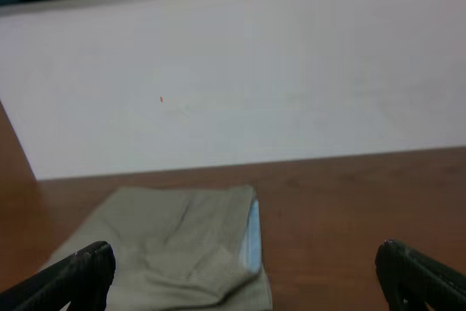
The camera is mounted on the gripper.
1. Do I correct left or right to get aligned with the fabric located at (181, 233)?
Left
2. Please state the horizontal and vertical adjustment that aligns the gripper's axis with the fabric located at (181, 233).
9.3 cm left / 20.5 cm down
